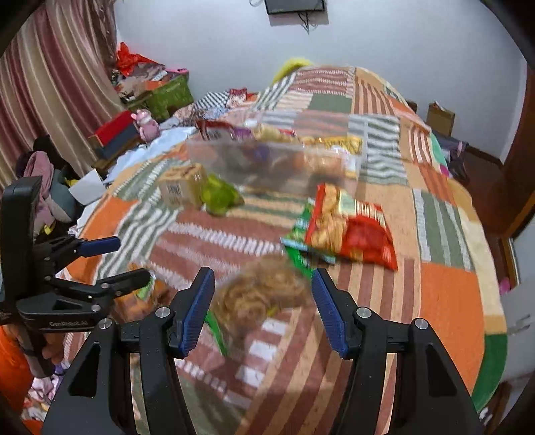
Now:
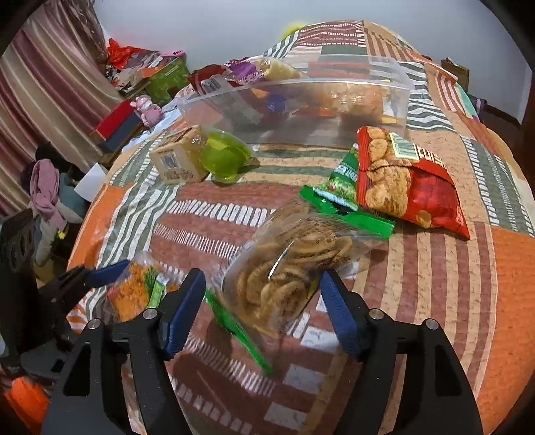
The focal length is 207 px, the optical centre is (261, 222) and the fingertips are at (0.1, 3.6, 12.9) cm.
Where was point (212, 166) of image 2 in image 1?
[207, 199]
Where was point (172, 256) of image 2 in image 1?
[172, 264]
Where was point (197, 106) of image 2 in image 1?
[201, 148]
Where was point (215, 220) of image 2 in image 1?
[207, 242]
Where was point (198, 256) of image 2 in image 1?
[193, 267]
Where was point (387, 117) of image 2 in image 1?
[350, 173]
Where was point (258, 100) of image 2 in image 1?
[249, 150]
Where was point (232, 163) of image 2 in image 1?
[224, 200]
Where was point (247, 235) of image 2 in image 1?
[231, 257]
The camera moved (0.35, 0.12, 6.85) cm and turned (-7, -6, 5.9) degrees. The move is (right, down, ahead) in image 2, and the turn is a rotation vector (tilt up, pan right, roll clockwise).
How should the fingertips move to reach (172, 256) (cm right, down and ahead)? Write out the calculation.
Same point in image 1: (172, 264)
Lens distortion: small
Corrected for the turn = (172, 264) rotated by (7, 6, -5.9) degrees = (201, 244)
Parallax in x = 201 − 172 = 29 px
Pixels from centre = 201 − 261 = -60 px
Depth = (focal length × move right − pixels from centre × move ahead) / parallax = (207 × 0.35 − (-60) × 6.85) / 29 = (72.45 − (-411)) / 29 = 483.45 / 29 = 16.7 cm
Right of the camera ≈ -7.7 cm
Down from the camera ≈ 3.0 cm
Offset = (right, down, depth) − fingertips = (-7.7, 3.0, 16.7) − (0.1, 3.6, 12.9) = (-7.8, -0.6, 3.8) cm
If I closed now, would that point be between the fingertips? no
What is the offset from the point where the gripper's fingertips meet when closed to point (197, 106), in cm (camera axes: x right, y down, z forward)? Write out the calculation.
Same point in image 1: (201, 148)
Lens distortion: too large to triangulate
Estimated depth ≈ 21.5 cm
Right of the camera ≈ -7.8 cm
Down from the camera ≈ -14.1 cm
Offset = (right, down, depth) − fingertips = (-7.8, -14.1, 21.5) − (0.1, 3.6, 12.9) = (-7.9, -17.7, 8.6) cm
If I closed now, would that point be between the fingertips? no
